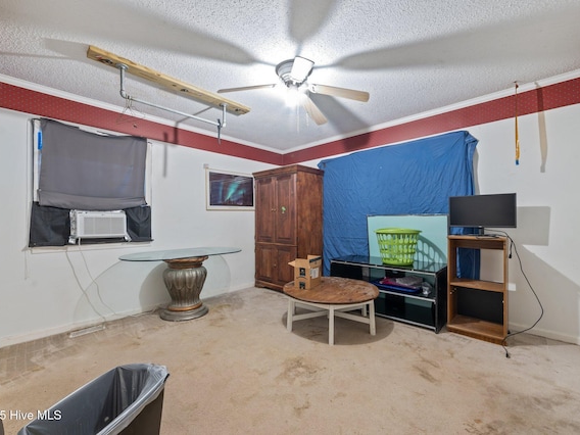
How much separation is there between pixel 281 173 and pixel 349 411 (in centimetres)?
329

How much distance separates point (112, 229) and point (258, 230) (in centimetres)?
216

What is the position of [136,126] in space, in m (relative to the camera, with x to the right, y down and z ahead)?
(-1.94, -1.16, 3.42)

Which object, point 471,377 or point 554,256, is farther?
point 554,256

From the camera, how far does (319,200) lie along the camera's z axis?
4.47 meters

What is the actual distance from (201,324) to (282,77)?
8.81 feet

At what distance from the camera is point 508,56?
224cm

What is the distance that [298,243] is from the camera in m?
4.11

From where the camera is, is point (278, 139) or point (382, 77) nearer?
point (382, 77)

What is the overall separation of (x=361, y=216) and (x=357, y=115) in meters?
1.44

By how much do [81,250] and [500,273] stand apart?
457 centimetres

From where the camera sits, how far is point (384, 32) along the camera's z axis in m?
1.96

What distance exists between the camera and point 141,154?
3.42m

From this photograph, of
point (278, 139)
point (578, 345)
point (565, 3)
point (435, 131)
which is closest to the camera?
point (565, 3)

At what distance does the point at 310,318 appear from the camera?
3110 millimetres

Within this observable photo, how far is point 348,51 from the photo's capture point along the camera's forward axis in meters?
2.17

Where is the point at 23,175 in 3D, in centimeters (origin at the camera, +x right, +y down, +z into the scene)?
(-261, -42, 269)

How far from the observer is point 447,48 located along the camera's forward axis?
2151 millimetres

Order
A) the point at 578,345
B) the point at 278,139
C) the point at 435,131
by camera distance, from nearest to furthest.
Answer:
the point at 578,345
the point at 435,131
the point at 278,139

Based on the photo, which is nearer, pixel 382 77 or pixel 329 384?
pixel 329 384

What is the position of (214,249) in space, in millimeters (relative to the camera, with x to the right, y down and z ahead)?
(-998, 427, 3595)

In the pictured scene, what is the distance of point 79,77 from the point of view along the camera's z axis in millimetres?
2608

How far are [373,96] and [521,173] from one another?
5.72 feet
